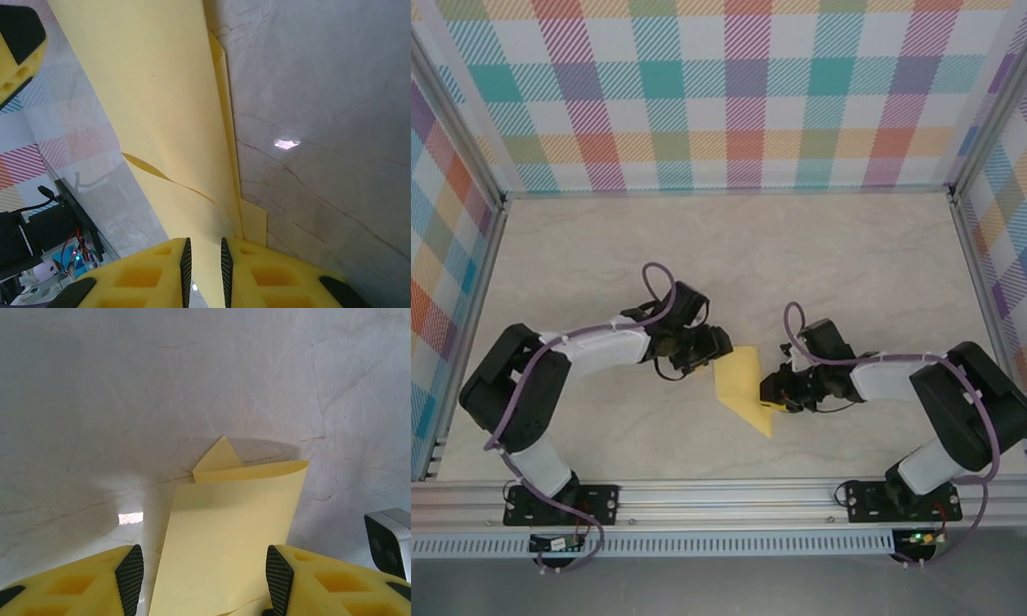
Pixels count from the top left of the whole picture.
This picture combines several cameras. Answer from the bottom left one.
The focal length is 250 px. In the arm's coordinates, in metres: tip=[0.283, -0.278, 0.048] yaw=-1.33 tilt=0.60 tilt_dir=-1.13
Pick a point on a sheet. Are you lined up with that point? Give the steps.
Sheet: pixel (224, 533)
Where the gripper would land if lowered straight down: (167, 521)
Offset right in the image: about 0.032 m
Offset up in the image: about -0.018 m
Image right, in the arm's axes = (cos(yaw), sin(yaw)) = (cos(-1.33), sin(-1.33)) = (0.238, -0.971)
Image up, in the arm's axes = (-sin(yaw), cos(yaw)) = (0.971, 0.238)
Move = offset right * image right + offset up * image up = 0.032 * (0.238, -0.971) + (-0.018) * (0.971, 0.238) = (-0.010, -0.035) m
Target = tip + move = (0.283, -0.278) + (-0.010, -0.035) = (0.273, -0.313) m
Length of the move = sqrt((-0.010)^2 + (-0.035)^2) = 0.036 m
Lined up (within 0.02 m)? 0.036 >= 0.02, so no
